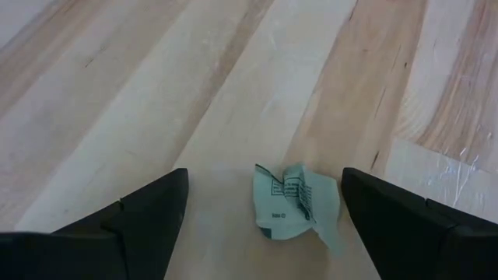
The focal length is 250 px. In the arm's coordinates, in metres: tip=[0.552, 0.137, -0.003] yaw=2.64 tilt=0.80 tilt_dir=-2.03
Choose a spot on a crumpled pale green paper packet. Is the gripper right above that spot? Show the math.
Crumpled pale green paper packet: at (296, 200)
Going straight down, the gripper lands at: (272, 182)
Error right in the image ≈ 0.009 m
Error up in the image ≈ -0.010 m
Image right, in the arm's axes = (cos(yaw), sin(yaw)) = (cos(2.64), sin(2.64)) = (-0.877, 0.481)
Image up, in the arm's axes = (-sin(yaw), cos(yaw)) = (-0.481, -0.877)
Move = error right × image right + error up × image up = 0.009 × (-0.877, 0.481) + (-0.010) × (-0.481, -0.877) = (-0.003, 0.013) m
Goal = tip + move = (0.552, 0.137) + (-0.003, 0.013) = (0.549, 0.150) m
Distance to move = √((-0.003)² + 0.013²) = 0.013 m
Lined up (within 0.02 m)? 0.013 < 0.02, so yes
